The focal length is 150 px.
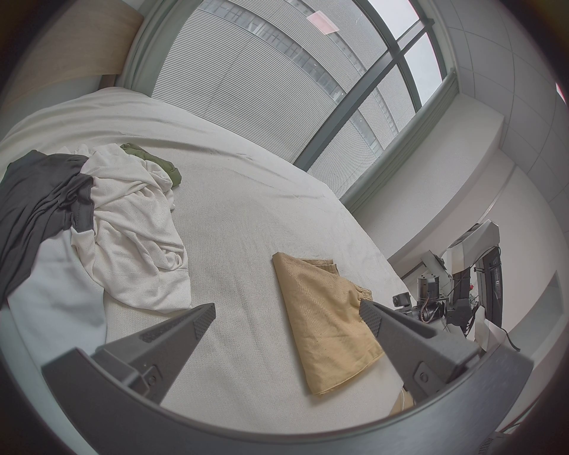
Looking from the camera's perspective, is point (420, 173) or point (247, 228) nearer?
point (247, 228)

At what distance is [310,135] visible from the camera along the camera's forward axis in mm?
1284

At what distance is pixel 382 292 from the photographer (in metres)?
0.511

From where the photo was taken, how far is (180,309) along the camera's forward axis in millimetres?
146

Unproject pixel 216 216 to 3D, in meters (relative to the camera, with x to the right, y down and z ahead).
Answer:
(-0.136, -0.022, 0.294)

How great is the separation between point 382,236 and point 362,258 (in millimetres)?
1355

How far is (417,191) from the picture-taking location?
143.8cm

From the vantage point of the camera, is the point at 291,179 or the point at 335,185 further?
the point at 335,185

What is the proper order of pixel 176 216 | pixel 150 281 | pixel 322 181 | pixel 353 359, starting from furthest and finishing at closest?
1. pixel 322 181
2. pixel 176 216
3. pixel 353 359
4. pixel 150 281

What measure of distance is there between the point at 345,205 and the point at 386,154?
0.774 metres

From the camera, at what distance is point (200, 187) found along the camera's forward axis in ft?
1.061

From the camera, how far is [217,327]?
0.162 metres

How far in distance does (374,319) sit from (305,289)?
0.191 m

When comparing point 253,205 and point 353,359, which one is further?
point 253,205

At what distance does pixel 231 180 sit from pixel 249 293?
32.6 centimetres

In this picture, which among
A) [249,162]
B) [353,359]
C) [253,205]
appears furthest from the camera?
[249,162]

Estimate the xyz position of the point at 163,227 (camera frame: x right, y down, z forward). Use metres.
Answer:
(-0.159, 0.000, 0.173)

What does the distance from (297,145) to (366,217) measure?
127.4 cm

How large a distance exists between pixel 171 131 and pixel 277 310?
24.39 inches

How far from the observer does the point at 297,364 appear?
179 millimetres

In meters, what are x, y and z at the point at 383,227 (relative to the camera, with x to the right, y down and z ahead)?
(1.224, -0.003, 1.694)

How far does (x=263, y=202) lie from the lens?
0.449 meters

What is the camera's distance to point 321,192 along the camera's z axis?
3.568ft
